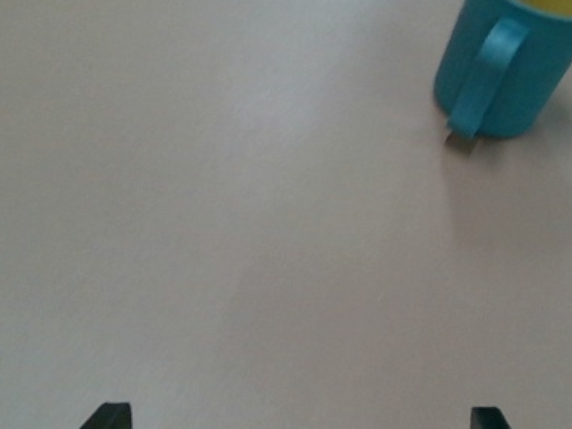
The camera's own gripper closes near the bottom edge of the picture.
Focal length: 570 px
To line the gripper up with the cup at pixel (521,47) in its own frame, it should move 11.4 cm right and 13.5 cm up.
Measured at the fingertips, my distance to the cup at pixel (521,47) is 24.7 cm.
